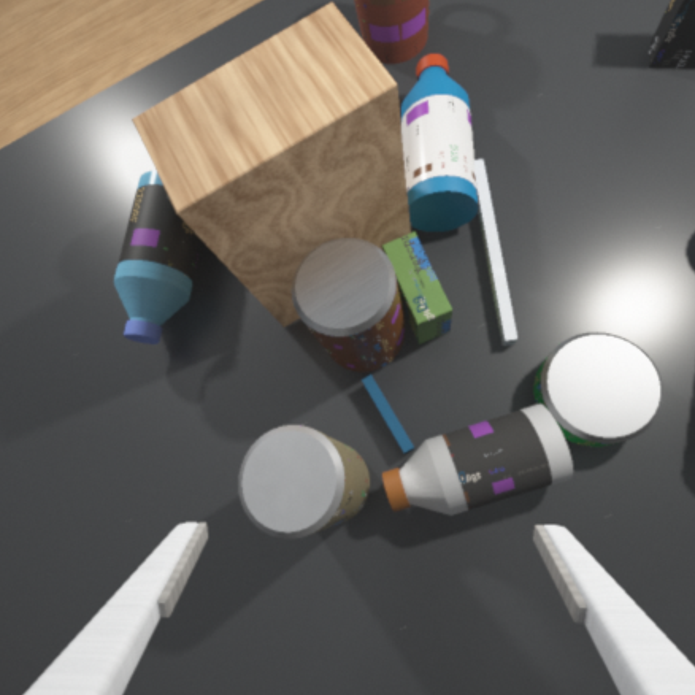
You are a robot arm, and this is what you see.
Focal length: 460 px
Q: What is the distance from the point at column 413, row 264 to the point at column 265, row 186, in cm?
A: 14.6
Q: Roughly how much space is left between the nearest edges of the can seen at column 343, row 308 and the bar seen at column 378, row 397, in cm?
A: 0.7
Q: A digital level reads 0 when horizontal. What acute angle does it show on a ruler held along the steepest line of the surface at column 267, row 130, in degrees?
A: 0
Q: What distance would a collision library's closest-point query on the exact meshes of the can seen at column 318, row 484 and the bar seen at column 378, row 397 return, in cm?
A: 3.3
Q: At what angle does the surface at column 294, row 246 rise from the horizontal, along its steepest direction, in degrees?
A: 90
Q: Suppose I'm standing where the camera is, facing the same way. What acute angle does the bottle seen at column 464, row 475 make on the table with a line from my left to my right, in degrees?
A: 16
